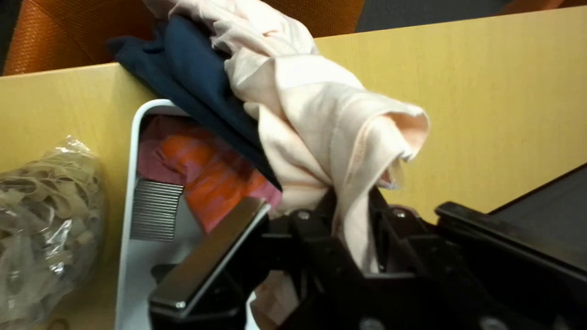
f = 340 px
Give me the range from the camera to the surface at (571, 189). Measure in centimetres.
93
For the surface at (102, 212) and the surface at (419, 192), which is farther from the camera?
surface at (419, 192)
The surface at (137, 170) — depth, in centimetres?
39
